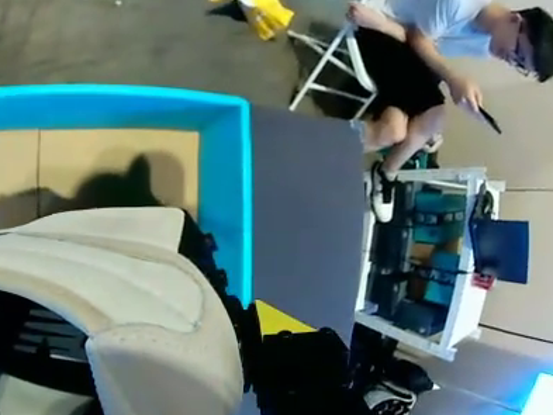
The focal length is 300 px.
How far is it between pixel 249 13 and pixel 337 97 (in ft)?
2.078

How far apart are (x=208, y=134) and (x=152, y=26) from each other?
104.3 centimetres

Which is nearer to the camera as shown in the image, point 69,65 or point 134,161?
point 134,161

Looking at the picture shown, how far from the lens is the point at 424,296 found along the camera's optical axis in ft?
4.007

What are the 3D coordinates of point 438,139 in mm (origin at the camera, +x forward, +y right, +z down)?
(1513, 956, -372)

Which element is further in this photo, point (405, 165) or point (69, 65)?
point (405, 165)

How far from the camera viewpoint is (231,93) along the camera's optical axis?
1.207m

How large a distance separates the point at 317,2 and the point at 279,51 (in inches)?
22.19

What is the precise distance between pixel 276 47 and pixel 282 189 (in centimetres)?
114.5

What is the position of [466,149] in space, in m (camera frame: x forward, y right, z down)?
(1.670, 1.293, -0.359)

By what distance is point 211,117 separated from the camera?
0.985ft

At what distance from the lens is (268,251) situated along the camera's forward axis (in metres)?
0.451

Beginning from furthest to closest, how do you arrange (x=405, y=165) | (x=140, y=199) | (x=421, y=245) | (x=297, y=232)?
1. (x=405, y=165)
2. (x=421, y=245)
3. (x=297, y=232)
4. (x=140, y=199)

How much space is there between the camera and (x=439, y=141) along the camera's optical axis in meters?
1.525

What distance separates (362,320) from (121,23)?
6.001ft

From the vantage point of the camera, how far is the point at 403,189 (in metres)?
1.348

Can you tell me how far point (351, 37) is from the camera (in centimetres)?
103.7

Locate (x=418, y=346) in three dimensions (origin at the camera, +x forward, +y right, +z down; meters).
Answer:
(1.143, 0.673, 0.632)

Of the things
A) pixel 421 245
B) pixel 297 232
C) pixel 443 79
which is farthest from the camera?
pixel 421 245

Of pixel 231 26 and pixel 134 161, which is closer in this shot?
pixel 134 161

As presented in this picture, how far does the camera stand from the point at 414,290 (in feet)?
4.222

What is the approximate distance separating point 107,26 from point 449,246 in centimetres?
182.7

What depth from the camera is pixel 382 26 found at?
2.923ft
